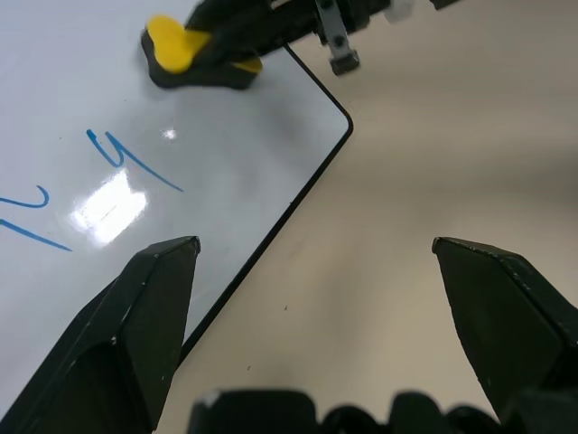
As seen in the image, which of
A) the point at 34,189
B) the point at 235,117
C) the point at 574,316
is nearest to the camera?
the point at 574,316

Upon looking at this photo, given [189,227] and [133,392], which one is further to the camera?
[189,227]

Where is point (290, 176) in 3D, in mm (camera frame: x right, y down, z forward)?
(2, -30, 252)

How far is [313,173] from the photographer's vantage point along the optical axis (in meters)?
0.265

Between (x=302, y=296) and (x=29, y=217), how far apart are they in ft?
0.479

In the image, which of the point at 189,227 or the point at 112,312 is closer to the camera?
the point at 112,312

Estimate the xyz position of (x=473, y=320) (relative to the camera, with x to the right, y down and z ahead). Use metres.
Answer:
(0.044, 0.024, 0.083)

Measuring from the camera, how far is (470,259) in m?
0.085

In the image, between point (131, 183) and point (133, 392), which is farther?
point (131, 183)

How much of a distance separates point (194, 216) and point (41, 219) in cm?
7.5

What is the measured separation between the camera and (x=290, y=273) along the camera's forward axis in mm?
224

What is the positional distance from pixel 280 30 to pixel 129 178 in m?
0.114

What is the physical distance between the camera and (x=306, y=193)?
0.259 metres

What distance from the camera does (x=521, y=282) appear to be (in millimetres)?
69

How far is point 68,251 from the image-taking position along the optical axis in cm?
17.0

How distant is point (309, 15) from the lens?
0.599 feet

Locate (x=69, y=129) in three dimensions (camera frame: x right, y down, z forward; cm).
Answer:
(-11.3, -4.6, 18.2)

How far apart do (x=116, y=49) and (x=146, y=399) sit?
0.205 meters

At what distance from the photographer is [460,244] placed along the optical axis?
91 millimetres

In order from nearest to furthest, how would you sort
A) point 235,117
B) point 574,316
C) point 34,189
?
point 574,316 < point 34,189 < point 235,117

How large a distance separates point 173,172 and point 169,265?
139 mm

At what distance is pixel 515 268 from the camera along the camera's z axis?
7.2 centimetres
